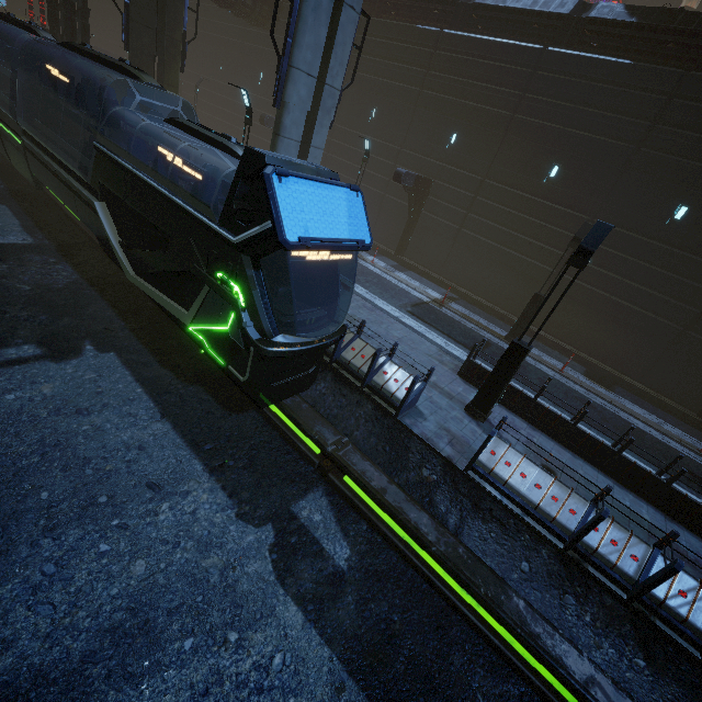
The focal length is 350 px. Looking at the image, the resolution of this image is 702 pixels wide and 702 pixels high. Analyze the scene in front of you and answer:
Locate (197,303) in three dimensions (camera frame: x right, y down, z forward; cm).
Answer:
(-363, -113, 834)

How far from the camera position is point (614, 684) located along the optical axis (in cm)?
558

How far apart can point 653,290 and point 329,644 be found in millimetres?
19692

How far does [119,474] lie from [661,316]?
21628 millimetres

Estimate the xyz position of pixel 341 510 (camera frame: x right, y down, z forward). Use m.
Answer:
(-0.20, 3.39, 7.45)

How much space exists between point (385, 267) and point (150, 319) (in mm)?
13103

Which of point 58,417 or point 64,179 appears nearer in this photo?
point 58,417

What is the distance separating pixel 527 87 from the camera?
17.8 m

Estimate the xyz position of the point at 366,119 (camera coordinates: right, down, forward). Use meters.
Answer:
(1.07, -15.59, 23.59)

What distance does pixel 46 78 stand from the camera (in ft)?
39.2

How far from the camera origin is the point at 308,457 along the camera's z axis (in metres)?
8.18

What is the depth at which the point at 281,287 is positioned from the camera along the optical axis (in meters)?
7.73

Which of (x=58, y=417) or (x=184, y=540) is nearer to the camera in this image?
(x=184, y=540)

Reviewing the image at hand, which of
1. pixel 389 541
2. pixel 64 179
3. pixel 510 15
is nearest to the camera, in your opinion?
pixel 389 541

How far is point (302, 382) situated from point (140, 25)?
17918 mm

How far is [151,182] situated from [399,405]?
7546 millimetres

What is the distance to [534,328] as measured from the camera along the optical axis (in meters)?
19.6

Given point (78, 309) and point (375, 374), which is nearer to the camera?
point (375, 374)

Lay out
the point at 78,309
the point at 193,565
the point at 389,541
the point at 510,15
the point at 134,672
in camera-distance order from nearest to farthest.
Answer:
the point at 134,672 → the point at 193,565 → the point at 389,541 → the point at 78,309 → the point at 510,15

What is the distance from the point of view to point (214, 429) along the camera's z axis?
8.15m

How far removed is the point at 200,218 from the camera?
267 inches

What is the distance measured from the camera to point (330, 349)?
33.5ft

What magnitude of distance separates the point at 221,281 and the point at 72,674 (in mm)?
5930
